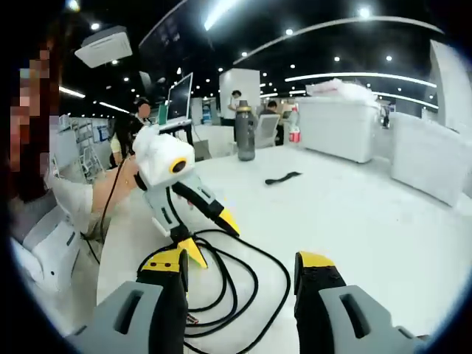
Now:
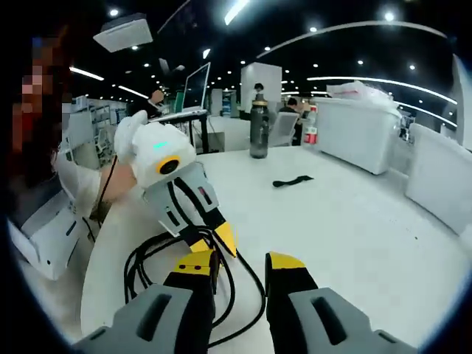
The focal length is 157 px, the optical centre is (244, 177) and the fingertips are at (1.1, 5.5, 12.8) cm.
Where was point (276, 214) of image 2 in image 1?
[273, 209]
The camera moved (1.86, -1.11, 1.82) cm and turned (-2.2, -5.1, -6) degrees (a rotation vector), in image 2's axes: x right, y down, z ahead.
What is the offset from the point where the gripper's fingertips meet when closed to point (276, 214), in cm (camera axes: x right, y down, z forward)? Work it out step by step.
In image 1: (273, 209)
Lens distortion: small
Without the rotation = (273, 209) rotated by (2.2, 5.1, 6) degrees = (284, 207)
Parallax in x = 284 - 276 = 8 px, too small to triangulate
Depth ≈ 28.9 cm
Right of the camera ≈ 6.1 cm
Down from the camera ≈ 7.1 cm
Offset = (right, down, depth) - fingertips = (6.1, 7.1, 28.9) - (1.1, 5.5, 12.8) = (5.0, 1.6, 16.1) cm
Between the fingers? no
